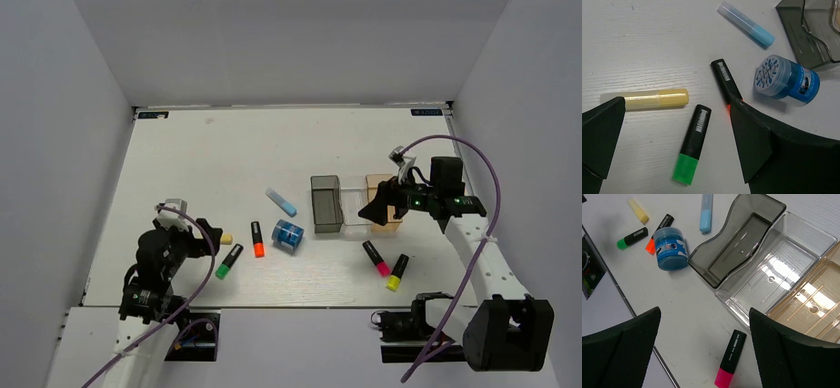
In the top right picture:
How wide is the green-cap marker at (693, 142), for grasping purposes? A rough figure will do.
3 cm
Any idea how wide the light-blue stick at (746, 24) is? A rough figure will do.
2 cm
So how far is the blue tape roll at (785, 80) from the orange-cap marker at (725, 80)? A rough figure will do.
8 cm
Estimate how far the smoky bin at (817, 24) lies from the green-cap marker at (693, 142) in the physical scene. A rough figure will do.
38 cm
